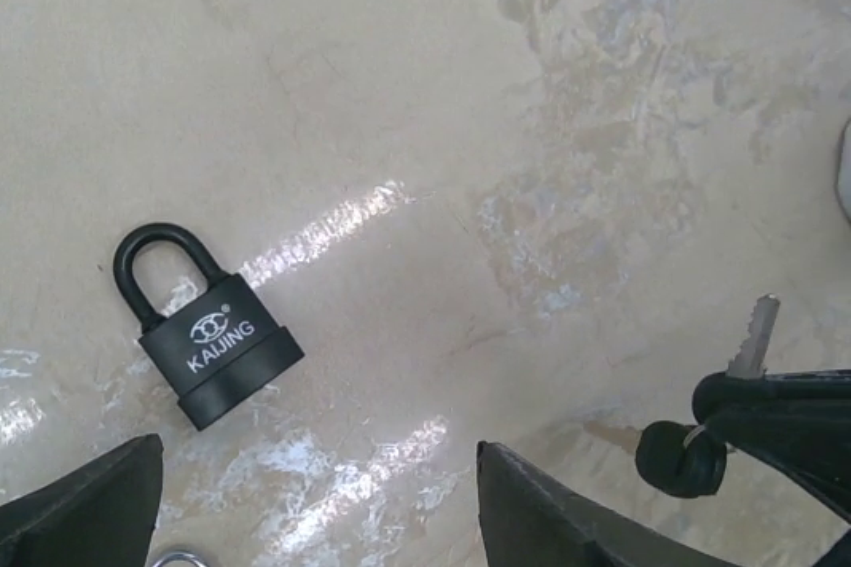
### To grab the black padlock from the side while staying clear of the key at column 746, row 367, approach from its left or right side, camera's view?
left

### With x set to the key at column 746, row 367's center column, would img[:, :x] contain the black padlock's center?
yes

